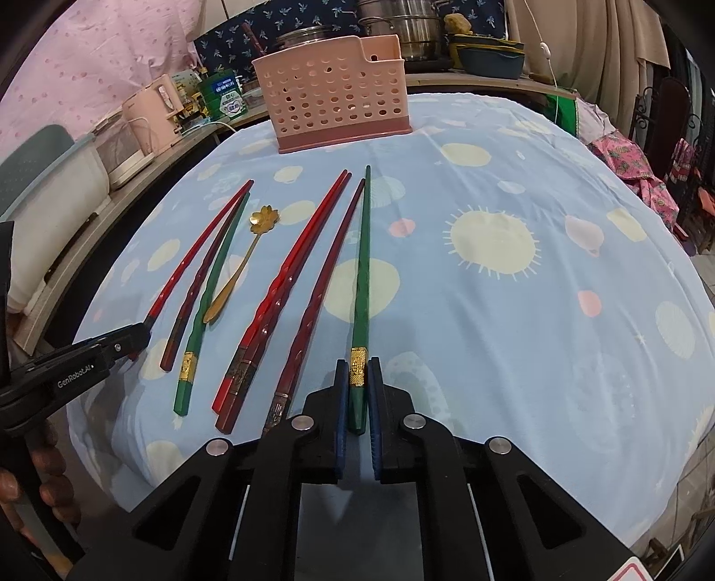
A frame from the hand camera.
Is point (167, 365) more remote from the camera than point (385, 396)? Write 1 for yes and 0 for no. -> 1
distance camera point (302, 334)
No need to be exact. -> About 143 mm
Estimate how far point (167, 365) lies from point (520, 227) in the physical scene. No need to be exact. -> About 258 mm
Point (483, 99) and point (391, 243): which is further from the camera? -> Point (483, 99)
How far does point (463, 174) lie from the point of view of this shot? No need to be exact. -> About 218 mm
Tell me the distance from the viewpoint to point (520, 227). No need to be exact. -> About 167 mm
